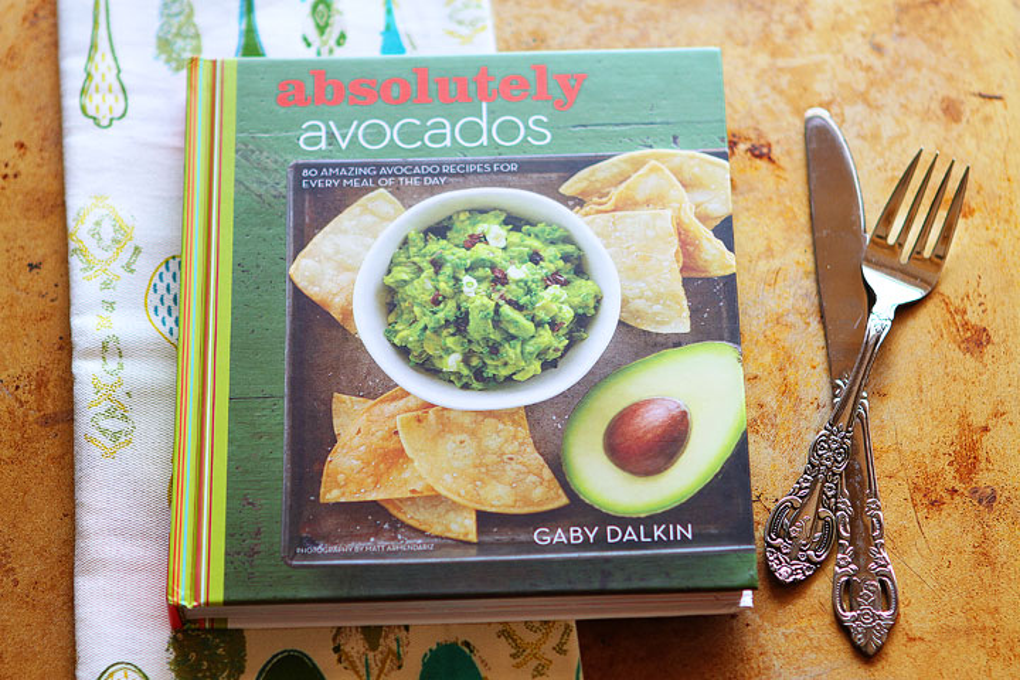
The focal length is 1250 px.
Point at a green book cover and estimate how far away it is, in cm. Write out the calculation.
Pixel: (458, 333)
Edges: (177, 397), (734, 269)
Apparent size = √((734 - 177)² + (397 - 269)²) = 572 px
True size ≈ 21.2 cm
Depth = focal length × true size / apparent size = 1250 × 21.2 / 572 = 46.3 cm
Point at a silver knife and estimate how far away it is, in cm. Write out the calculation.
Pixel: (847, 330)
Edges: (822, 109), (873, 653)
Apparent size = √((873 - 822)² + (653 - 109)²) = 546 px
True size ≈ 21.5 cm
Depth = focal length × true size / apparent size = 1250 × 21.5 / 546 = 49.2 cm
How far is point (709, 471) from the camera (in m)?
0.458
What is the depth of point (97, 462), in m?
0.475
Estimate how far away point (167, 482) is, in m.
0.476
